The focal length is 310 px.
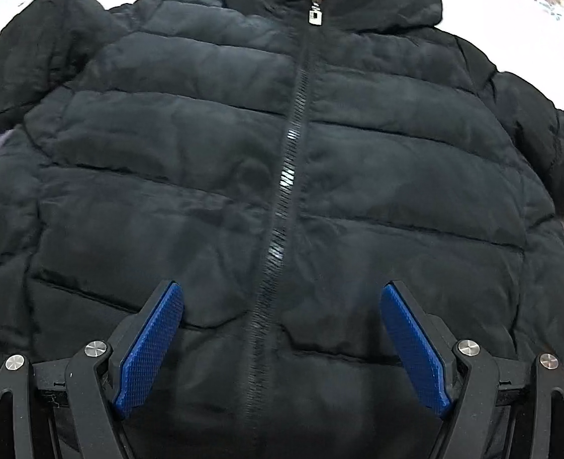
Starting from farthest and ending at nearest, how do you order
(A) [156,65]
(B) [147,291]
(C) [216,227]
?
1. (A) [156,65]
2. (C) [216,227]
3. (B) [147,291]

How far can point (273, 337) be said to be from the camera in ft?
0.428

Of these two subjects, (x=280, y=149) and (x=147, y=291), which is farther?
(x=280, y=149)

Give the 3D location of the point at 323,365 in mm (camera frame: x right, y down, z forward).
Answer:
(18, 59, 124)

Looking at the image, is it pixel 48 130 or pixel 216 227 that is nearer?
pixel 216 227

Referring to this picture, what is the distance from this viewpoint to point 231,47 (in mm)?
227

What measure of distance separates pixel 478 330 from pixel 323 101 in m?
0.183

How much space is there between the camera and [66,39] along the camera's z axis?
0.618 ft

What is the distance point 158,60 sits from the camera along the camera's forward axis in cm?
20.6

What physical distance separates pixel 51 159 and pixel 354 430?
0.235 m

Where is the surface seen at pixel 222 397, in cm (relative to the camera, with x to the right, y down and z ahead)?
(-2.4, 7.0, 11.4)

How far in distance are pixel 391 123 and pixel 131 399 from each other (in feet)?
0.718

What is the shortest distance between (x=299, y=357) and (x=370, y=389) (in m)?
0.035

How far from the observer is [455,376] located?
0.220 feet

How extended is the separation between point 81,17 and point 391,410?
14.56 inches

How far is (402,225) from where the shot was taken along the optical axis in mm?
161

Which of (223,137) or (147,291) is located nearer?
(147,291)

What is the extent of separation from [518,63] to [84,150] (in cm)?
54.9

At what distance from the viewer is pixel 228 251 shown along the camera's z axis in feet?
0.476

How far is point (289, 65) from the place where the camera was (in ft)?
0.745

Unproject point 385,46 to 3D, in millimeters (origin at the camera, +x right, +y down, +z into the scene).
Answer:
(101, -174, 248)

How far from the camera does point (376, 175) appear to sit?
0.583 feet

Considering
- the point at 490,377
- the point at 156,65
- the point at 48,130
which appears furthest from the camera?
the point at 156,65
